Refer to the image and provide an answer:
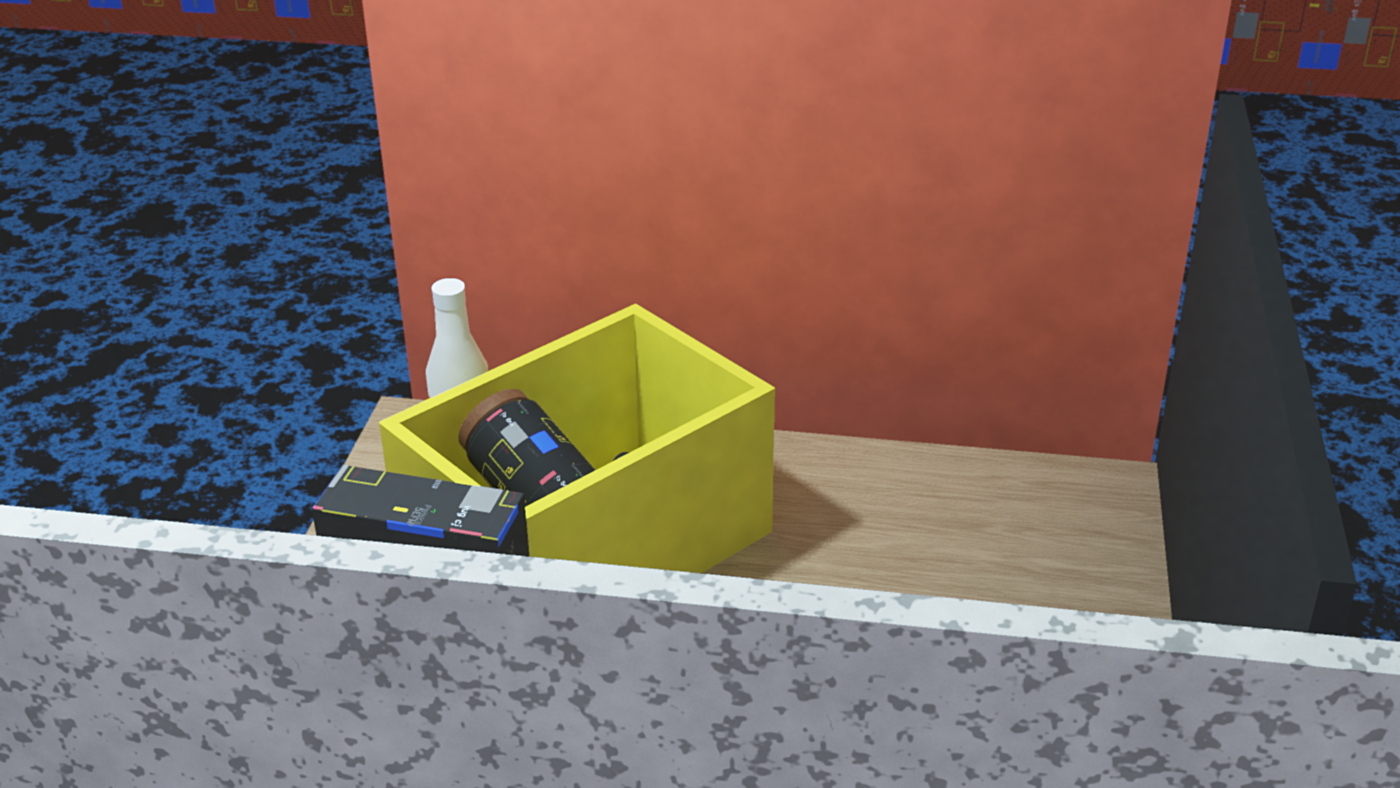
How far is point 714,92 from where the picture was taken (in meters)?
1.75

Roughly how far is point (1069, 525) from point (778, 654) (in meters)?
0.99

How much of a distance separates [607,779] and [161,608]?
0.728 ft

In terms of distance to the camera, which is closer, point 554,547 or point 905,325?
point 554,547

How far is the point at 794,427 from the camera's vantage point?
77.34 inches

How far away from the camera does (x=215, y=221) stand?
3.80 m

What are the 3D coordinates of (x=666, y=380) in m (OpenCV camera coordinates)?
(-0.033, -0.013, 1.696)

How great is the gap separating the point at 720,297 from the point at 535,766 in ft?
3.63

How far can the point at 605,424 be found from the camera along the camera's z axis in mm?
1736

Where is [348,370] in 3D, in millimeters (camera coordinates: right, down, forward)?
(-675, -45, 3308)

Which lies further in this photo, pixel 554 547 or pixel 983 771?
pixel 554 547

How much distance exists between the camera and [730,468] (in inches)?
62.65

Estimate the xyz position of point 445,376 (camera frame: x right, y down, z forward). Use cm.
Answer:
(-24.3, -1.7, 164.6)

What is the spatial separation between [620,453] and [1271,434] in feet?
2.31

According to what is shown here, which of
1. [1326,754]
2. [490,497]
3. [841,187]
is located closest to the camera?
[1326,754]

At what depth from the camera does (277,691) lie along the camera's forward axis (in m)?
0.81

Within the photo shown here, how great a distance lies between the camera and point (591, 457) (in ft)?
5.72

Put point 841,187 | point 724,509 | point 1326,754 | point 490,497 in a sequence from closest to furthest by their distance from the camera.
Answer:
1. point 1326,754
2. point 490,497
3. point 724,509
4. point 841,187

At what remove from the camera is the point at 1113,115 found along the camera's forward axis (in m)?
1.69

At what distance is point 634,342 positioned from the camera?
5.618 feet

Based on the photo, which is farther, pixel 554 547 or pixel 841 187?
pixel 841 187

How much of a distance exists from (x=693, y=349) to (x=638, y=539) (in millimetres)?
203

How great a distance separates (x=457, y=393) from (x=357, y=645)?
804mm
